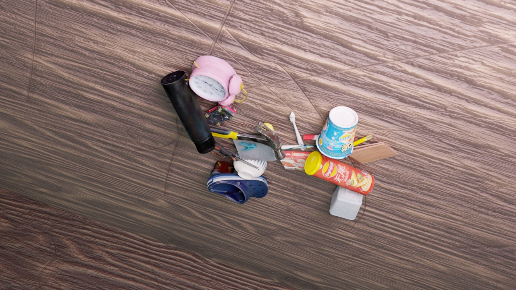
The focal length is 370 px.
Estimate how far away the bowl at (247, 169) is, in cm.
126.6
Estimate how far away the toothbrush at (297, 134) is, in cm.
105.4
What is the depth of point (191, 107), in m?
1.002
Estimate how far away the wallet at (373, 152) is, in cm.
100.0
